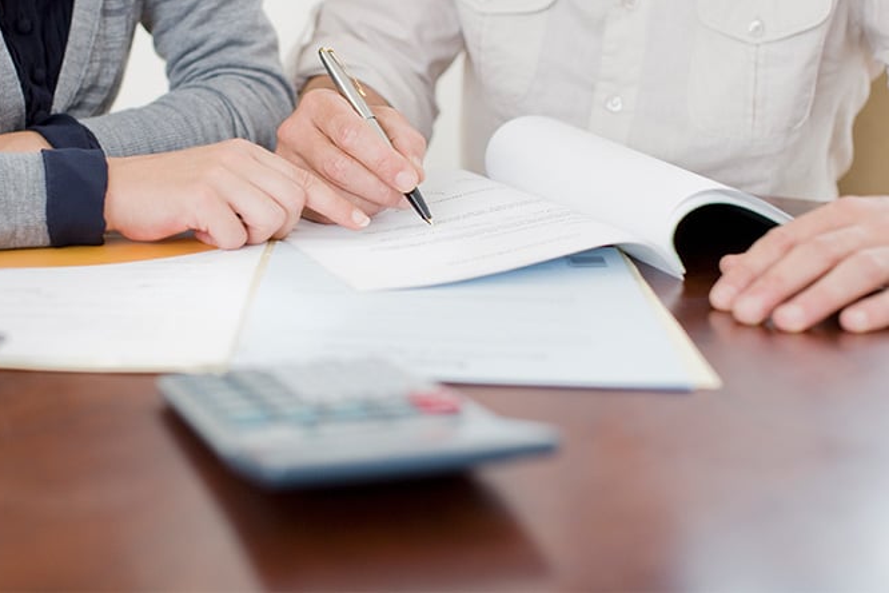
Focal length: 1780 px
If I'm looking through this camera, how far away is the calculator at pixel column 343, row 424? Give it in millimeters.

652mm

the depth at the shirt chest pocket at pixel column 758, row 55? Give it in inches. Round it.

52in

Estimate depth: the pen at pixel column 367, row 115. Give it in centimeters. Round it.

104cm

